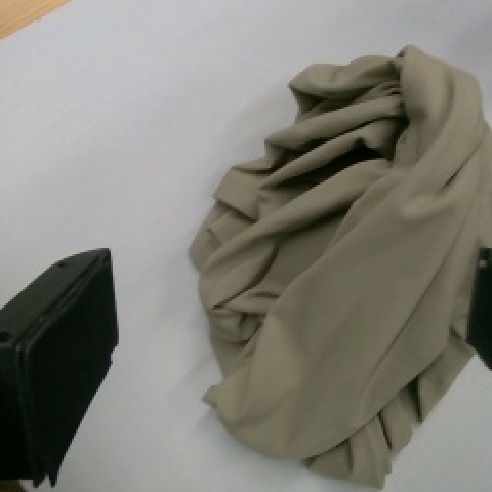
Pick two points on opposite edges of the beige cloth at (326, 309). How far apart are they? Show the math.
Actual size ~ 19.6 cm
Edges: (264, 451), (438, 59)
Size in the image = sqrt((438 - 264)**2 + (451 - 59)**2) = 429 px
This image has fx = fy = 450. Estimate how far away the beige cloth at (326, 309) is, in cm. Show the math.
Distance from the camera = focal length * actual size / size in the image = 450 * 19.6 / 429 = 20.6 cm
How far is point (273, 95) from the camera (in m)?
0.354
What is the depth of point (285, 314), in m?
0.214
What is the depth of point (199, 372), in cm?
25.8
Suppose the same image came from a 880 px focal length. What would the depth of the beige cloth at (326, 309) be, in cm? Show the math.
Distance from the camera = focal length * actual size / size in the image = 880 * 19.6 / 429 = 40.2 cm
